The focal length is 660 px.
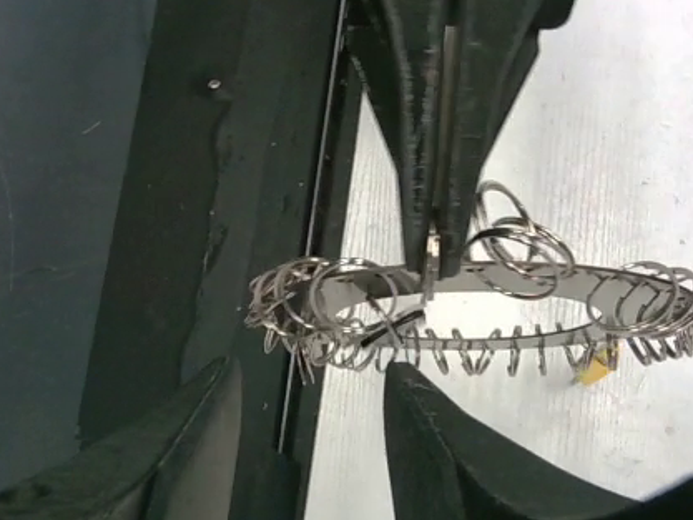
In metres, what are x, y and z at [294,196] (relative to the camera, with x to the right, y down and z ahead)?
(-0.033, -0.040, 0.425)

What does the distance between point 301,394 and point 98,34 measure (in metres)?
0.31

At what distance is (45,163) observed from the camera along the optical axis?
46.7 centimetres

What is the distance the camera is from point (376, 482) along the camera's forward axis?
1.220 feet

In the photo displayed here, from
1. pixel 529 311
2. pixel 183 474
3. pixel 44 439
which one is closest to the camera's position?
pixel 183 474

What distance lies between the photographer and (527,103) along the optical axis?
411 millimetres

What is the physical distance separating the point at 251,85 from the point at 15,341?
0.24 meters

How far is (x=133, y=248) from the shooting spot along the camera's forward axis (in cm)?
43.7

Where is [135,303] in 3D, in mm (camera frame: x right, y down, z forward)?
(-139, 29, 427)

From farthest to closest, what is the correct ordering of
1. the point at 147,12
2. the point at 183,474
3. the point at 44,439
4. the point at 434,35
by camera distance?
the point at 147,12 → the point at 44,439 → the point at 434,35 → the point at 183,474

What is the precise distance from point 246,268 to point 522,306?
171mm

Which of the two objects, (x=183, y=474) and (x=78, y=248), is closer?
(x=183, y=474)

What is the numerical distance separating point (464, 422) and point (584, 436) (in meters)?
0.29

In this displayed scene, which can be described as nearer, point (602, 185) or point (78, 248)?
point (602, 185)

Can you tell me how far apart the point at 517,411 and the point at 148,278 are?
24.7cm

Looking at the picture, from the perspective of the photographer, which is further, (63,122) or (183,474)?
(63,122)

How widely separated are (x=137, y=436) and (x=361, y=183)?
0.34 meters

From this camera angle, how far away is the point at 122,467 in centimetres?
8.2

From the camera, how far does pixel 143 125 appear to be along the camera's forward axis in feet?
1.50

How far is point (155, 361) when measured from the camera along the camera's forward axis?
41.5 cm

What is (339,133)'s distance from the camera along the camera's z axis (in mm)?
433

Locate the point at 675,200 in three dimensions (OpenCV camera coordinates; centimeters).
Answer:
(18.8, -3.4, 38.0)

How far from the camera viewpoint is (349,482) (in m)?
0.38
